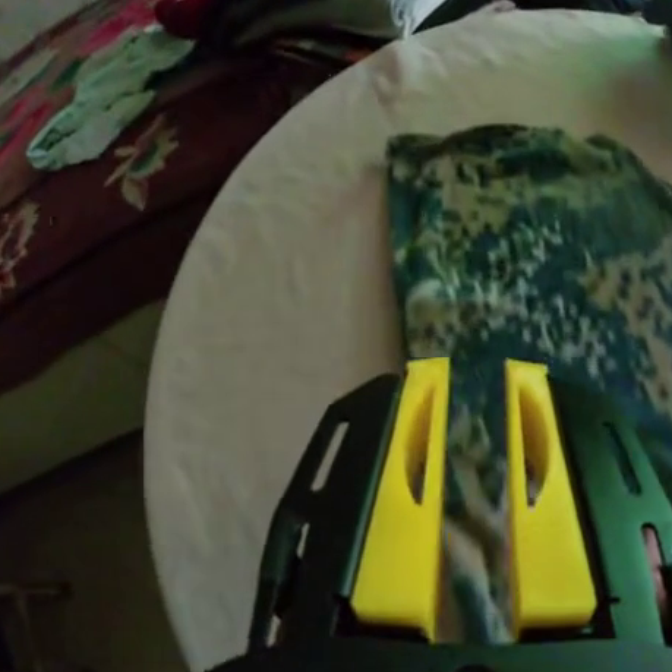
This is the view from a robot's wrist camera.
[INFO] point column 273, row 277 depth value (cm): 32.4
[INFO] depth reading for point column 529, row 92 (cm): 36.8
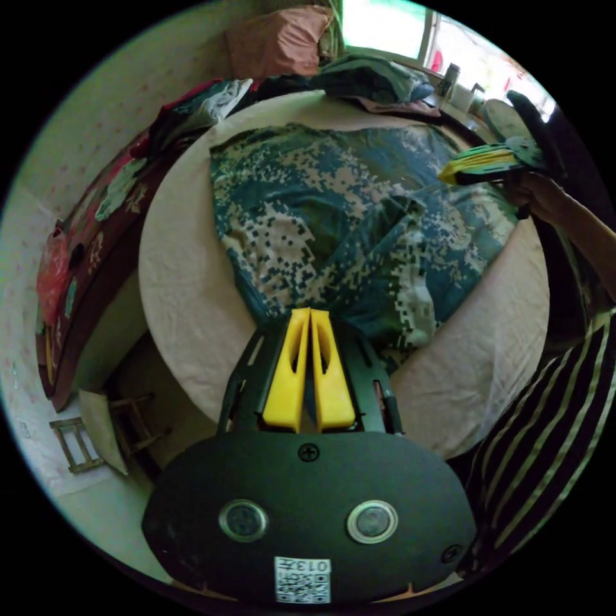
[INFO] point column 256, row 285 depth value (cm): 22.5
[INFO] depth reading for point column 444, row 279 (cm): 21.7
